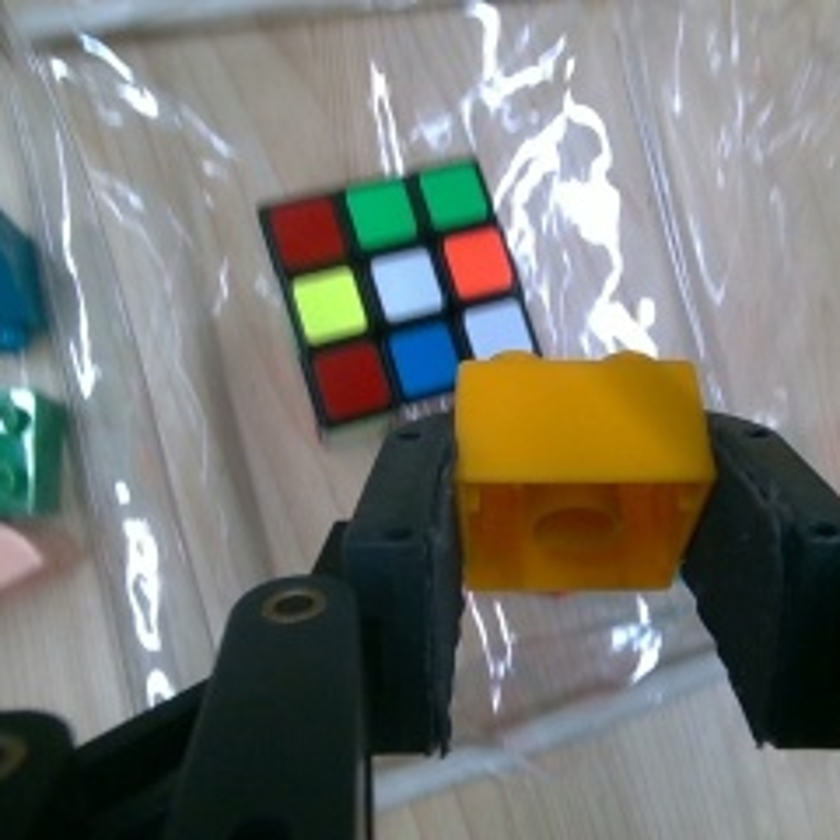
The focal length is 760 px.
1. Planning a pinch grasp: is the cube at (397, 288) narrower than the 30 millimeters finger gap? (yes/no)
no
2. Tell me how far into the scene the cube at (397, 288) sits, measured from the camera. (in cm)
Its depth is about 18.0 centimeters.
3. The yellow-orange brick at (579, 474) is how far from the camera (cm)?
Estimated at 9.1 centimeters.
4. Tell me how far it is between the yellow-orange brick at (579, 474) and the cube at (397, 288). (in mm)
About 103 millimeters.
